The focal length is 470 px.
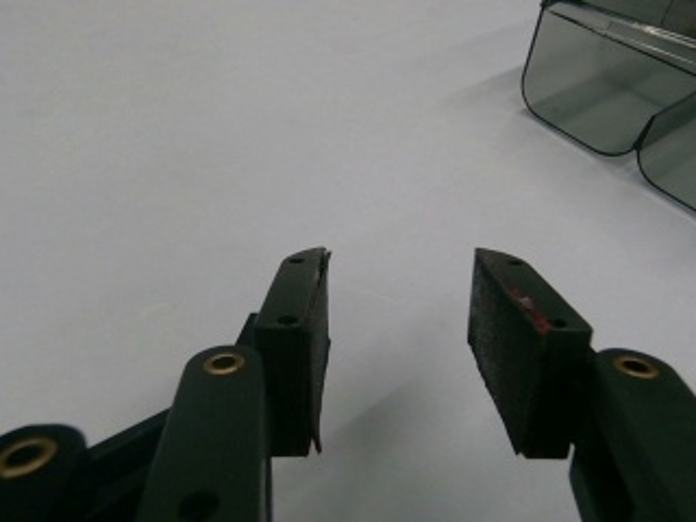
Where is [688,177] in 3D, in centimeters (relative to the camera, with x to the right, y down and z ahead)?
(13.0, -3.2, 17.6)

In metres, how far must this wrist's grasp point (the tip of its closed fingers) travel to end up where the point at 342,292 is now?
0.04

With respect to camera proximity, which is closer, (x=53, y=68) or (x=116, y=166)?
(x=116, y=166)

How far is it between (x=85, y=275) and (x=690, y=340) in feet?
0.64

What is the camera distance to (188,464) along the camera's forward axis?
0.168 feet

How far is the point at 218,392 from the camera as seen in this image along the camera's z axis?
0.06 metres

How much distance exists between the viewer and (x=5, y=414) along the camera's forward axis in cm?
12.5

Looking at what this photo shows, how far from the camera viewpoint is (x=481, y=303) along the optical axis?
3.72 inches

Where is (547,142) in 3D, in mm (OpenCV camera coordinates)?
(89, -53, 209)

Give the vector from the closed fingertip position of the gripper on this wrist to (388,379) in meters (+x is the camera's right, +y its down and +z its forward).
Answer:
(0.000, 0.026, 0.021)

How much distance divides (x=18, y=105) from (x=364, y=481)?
0.23 m

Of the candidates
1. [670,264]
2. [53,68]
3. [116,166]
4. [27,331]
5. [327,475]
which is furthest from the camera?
[53,68]

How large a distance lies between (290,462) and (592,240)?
0.13m

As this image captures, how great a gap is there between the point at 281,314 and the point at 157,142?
0.16 metres

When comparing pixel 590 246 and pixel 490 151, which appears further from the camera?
pixel 490 151

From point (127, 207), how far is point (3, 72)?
131mm

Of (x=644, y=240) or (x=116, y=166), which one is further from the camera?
(x=116, y=166)

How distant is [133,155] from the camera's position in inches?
7.73

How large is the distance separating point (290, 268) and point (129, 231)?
0.10 meters

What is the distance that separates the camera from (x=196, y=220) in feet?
0.57

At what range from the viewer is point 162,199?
18.0 centimetres

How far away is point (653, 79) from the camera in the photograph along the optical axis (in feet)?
0.55

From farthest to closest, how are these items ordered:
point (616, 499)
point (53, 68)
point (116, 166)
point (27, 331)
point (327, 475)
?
point (53, 68) > point (116, 166) > point (27, 331) > point (327, 475) > point (616, 499)

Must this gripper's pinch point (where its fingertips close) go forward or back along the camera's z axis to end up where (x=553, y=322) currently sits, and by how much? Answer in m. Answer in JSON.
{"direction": "back", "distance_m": 0.040}

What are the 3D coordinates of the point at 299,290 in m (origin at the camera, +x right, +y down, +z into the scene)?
(-0.009, 0.005, 0.084)

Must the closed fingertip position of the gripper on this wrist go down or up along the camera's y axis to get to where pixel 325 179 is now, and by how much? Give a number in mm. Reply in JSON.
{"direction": "up", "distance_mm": 40}

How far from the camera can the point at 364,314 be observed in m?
0.15
